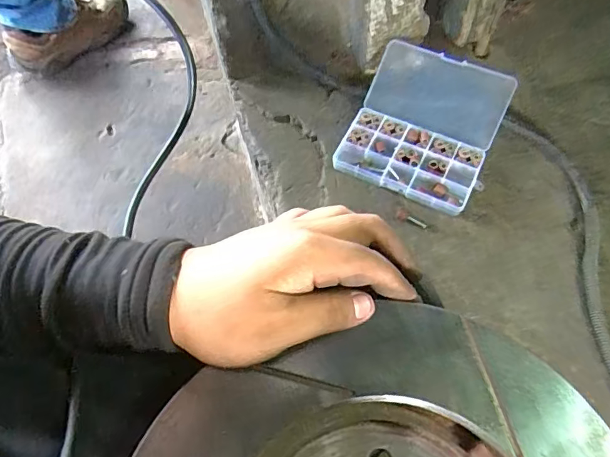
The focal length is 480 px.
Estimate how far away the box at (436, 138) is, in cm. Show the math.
Edge pixels: (452, 58), (394, 192)
Physical size ~ 18.6 cm
Size in pixels = sqrt((452 - 394)**2 + (192 - 58)**2) = 146 px
Depth = focal length * physical size / size in pixels = 480 * 18.6 / 146 = 61.2 cm
